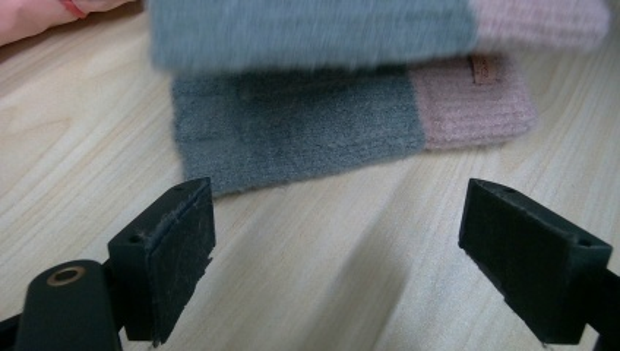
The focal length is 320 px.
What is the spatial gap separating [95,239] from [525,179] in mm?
179

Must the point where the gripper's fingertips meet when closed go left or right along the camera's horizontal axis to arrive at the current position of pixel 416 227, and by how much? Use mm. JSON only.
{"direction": "right", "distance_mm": 33}

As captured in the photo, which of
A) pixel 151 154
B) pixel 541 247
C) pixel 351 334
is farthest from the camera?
pixel 151 154

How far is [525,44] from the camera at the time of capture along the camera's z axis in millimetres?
110

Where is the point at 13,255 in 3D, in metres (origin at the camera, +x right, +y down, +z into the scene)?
(-0.104, 0.028, 0.111)

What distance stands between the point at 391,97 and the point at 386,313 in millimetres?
86

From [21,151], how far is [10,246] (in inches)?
1.53

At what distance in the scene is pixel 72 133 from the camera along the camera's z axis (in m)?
0.131

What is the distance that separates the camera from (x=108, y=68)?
0.478ft

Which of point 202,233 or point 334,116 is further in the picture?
point 334,116

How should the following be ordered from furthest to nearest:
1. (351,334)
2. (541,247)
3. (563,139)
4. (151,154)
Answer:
(563,139), (151,154), (351,334), (541,247)

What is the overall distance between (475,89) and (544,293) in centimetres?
9.6

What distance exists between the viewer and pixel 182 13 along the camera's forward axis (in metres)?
0.085

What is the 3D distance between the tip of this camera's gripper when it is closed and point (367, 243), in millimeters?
25

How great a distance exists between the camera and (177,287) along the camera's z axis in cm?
7.2

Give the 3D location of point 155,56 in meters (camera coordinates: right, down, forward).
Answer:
(-0.040, -0.031, 0.082)

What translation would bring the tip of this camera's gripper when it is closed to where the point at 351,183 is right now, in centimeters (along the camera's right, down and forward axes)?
(0.8, -0.4, 2.0)

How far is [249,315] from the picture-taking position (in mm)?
110

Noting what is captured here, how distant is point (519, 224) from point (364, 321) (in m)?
0.064

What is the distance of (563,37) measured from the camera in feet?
0.363

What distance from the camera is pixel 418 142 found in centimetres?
13.6

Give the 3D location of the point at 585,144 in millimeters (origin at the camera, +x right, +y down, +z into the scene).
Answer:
(135, -16, 154)

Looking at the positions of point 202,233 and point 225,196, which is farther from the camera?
point 225,196

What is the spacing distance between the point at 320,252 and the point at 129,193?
7.8 centimetres

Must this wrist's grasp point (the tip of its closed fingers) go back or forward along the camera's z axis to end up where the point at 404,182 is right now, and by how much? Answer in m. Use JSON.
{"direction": "forward", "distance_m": 0.023}

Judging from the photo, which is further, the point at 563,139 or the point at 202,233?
the point at 563,139

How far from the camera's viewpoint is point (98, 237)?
0.116 metres
